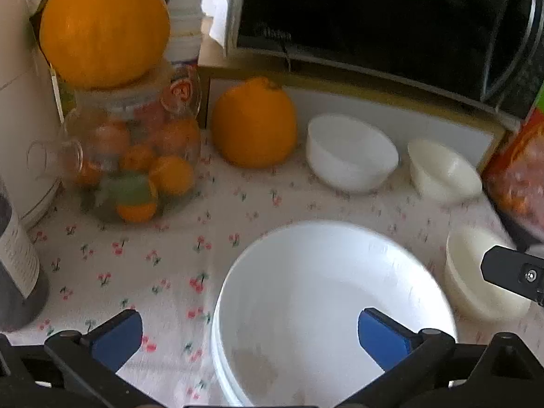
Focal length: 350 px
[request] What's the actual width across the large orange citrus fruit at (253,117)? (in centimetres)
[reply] 9.3 centimetres
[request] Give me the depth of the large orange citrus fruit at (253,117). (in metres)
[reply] 0.339 metres
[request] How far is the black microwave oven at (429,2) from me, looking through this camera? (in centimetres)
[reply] 29.5 centimetres
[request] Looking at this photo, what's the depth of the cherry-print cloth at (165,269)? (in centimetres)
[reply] 27.8 centimetres
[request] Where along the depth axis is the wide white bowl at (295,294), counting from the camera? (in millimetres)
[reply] 269 millimetres
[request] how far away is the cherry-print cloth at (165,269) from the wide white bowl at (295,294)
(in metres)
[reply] 0.107 metres
